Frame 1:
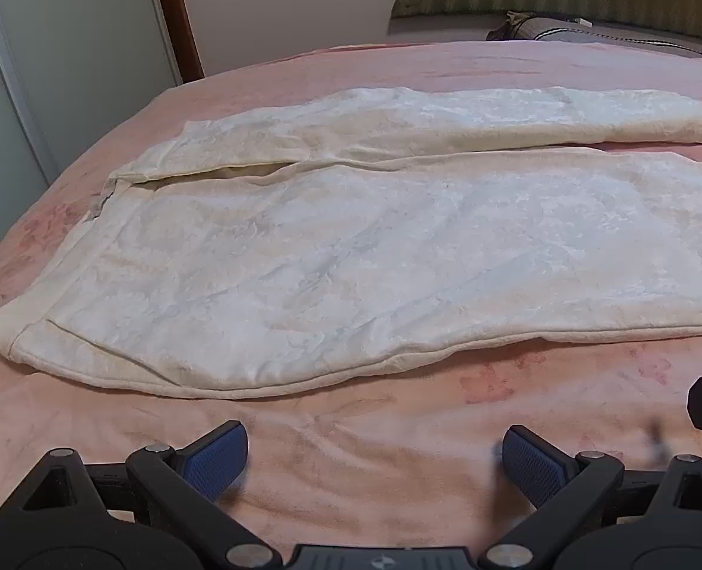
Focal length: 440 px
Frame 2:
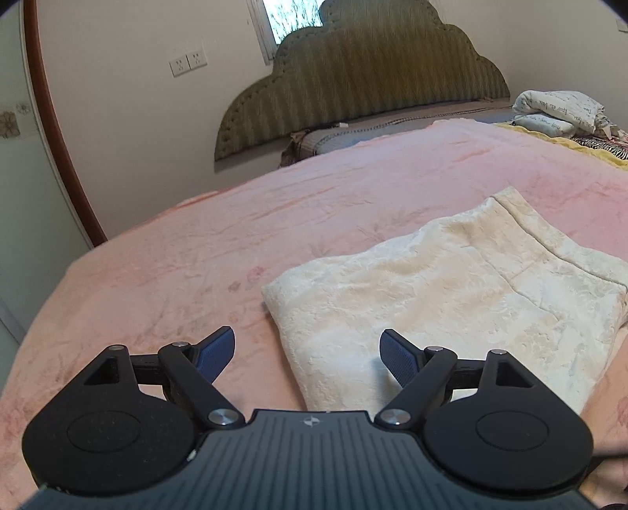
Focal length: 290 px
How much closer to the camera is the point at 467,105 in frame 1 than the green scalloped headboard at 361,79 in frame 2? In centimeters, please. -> 95.0 centimetres
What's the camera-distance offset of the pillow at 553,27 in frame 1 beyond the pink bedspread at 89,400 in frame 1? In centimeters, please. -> about 84.2 centimetres
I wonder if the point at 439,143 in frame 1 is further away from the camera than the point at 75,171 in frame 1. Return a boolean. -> false
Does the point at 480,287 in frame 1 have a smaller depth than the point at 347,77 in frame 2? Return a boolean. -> true
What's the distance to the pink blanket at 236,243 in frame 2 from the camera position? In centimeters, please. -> about 41.7 centimetres
